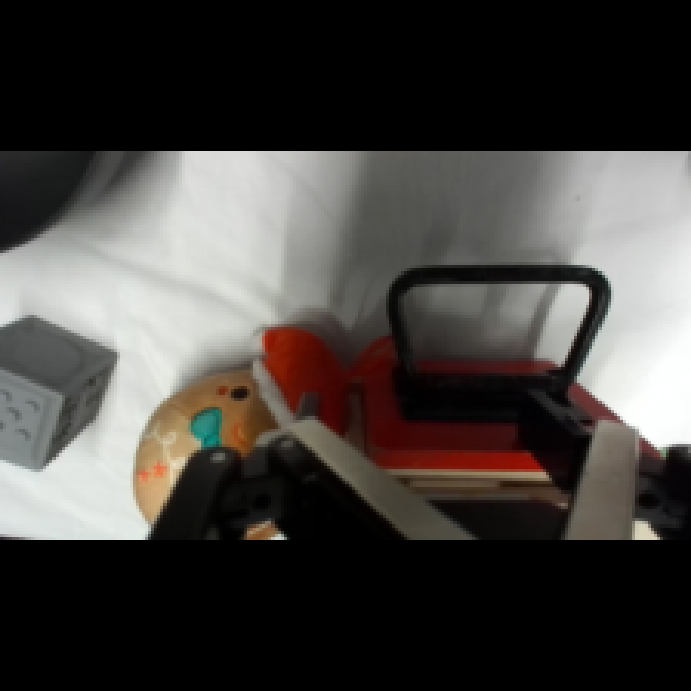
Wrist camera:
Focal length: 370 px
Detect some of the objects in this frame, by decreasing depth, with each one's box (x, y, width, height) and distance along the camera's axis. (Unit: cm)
1. gray cube: [0, 318, 117, 154], 19.5 cm
2. black round object: [0, 151, 123, 99], 19.2 cm
3. gingerbread plush toy: [133, 327, 216, 197], 17.6 cm

